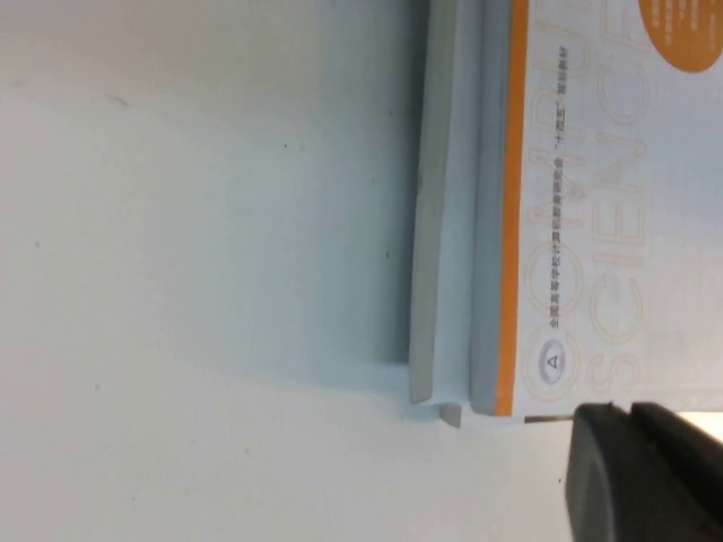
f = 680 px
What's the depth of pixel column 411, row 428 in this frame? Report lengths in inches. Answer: 10.0in.
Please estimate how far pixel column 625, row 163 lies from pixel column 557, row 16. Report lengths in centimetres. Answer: 5.6cm.
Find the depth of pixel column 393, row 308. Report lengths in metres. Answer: 0.254m.
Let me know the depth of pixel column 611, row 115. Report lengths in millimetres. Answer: 242mm.
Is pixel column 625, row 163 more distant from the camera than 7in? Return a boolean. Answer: True
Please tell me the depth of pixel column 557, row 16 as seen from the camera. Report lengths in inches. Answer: 9.1in.
